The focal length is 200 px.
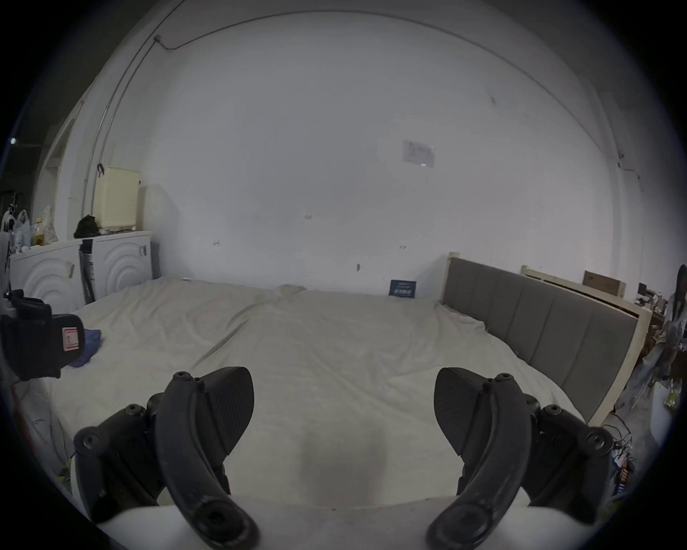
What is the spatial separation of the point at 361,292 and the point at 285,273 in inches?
19.70

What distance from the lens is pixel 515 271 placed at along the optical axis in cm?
130.6

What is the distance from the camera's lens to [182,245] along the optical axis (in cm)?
121.2

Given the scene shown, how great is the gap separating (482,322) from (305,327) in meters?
0.76

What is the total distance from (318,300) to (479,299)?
2.651 ft

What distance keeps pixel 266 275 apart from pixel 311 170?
728 mm

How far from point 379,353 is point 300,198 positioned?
996 mm

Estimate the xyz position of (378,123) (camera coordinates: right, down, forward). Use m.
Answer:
(0.226, -0.992, 1.084)

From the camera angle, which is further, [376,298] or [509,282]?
[376,298]

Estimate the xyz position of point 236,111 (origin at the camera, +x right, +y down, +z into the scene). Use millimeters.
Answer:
(-777, -1190, 1026)

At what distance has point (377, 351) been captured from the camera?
63.0cm

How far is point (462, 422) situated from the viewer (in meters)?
0.06

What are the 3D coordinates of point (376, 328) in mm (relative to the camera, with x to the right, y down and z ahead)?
(132, 214, 794)

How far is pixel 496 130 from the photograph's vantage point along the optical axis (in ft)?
3.43

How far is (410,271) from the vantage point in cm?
128.8

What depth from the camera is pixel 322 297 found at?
42.92 inches

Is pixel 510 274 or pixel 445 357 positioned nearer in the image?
pixel 445 357

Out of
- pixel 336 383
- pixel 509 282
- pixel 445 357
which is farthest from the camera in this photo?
pixel 509 282

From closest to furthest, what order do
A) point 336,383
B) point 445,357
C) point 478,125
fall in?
point 336,383, point 445,357, point 478,125

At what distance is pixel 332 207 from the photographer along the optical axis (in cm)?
119.9

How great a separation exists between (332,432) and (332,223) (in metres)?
1.09

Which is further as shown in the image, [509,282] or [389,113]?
[389,113]

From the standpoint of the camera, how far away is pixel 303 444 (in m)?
0.29
